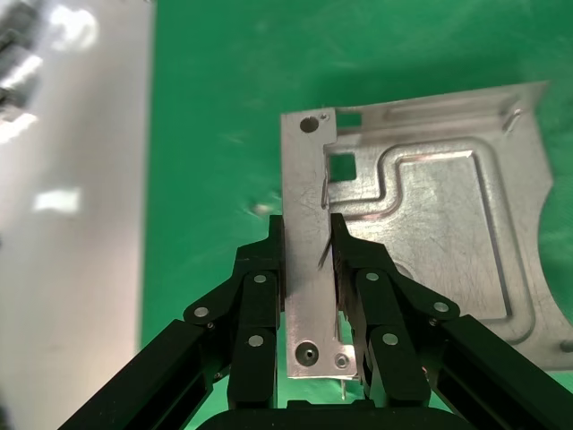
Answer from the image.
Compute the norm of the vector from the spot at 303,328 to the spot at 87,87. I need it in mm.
471 millimetres

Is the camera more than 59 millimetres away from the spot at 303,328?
yes

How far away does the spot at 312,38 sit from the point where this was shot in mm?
245 millimetres

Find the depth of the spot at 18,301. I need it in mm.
466 millimetres

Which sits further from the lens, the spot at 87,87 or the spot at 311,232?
the spot at 87,87

